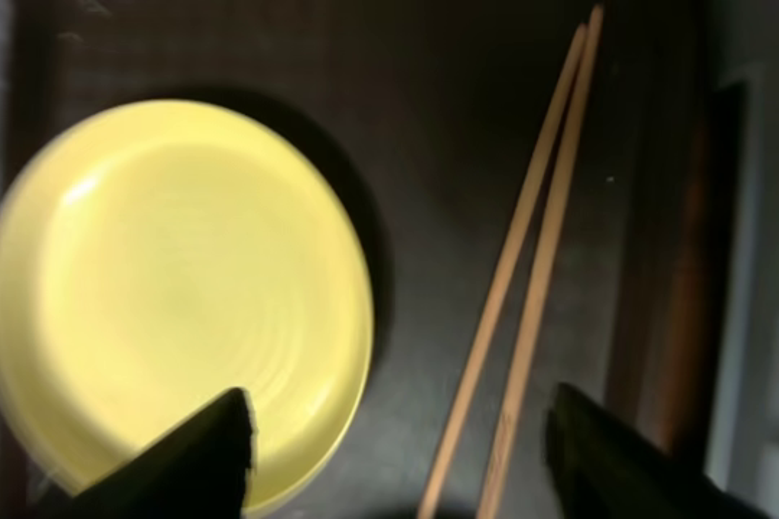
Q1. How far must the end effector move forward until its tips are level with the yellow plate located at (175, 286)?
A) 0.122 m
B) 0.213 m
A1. A) 0.122 m

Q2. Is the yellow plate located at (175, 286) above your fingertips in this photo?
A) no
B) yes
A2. B) yes

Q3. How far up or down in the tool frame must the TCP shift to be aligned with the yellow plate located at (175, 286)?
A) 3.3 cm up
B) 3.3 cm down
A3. B) 3.3 cm down

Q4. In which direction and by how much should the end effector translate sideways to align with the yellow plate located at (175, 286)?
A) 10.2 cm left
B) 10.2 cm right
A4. A) 10.2 cm left

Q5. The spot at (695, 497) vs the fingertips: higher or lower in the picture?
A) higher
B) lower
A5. B) lower

